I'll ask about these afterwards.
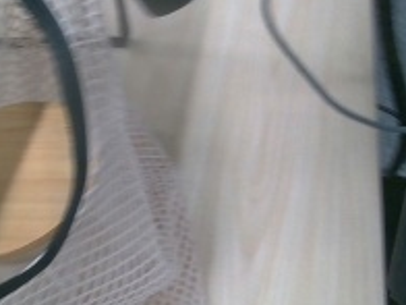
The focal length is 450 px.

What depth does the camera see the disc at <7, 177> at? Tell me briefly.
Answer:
Around 159 millimeters.
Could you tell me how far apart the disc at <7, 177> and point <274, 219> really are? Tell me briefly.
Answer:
~176 millimeters
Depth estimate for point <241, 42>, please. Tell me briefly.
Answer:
Maybe 392 millimeters.
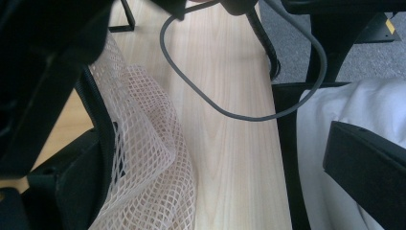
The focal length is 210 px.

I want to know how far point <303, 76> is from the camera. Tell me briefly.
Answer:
It's roughly 1037 millimeters from the lens.
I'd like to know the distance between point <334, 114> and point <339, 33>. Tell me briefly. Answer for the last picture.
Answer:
About 157 millimeters.
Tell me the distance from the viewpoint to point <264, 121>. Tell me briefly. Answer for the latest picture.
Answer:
Approximately 242 millimeters.
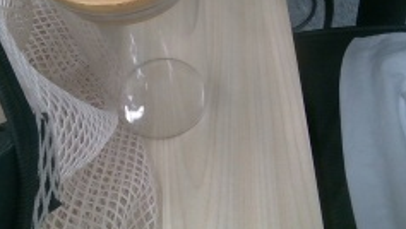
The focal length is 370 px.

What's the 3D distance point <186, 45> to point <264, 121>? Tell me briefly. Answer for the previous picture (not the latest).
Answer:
About 161 millimeters apart.
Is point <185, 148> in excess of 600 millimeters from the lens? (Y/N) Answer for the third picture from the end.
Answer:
N
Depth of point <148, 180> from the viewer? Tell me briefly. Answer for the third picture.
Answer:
Its depth is about 230 millimeters.
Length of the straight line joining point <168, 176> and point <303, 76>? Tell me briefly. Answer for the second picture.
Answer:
1020 millimeters or so.
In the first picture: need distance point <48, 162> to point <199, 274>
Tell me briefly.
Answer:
About 134 millimeters apart.
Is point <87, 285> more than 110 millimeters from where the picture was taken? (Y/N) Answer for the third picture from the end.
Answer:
Y
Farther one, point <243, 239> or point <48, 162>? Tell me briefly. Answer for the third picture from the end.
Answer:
It would be point <243, 239>.
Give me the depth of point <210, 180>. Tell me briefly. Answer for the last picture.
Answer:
Roughly 233 millimeters from the viewpoint.
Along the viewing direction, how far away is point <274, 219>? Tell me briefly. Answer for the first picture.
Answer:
Roughly 288 millimeters.
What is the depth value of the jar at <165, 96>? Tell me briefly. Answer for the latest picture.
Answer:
Roughly 258 millimeters from the viewpoint.
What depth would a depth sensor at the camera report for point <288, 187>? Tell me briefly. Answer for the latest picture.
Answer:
Estimated at 228 millimeters.
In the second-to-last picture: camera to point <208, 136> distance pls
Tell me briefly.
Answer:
Point <208, 136> sits about 238 millimeters away.
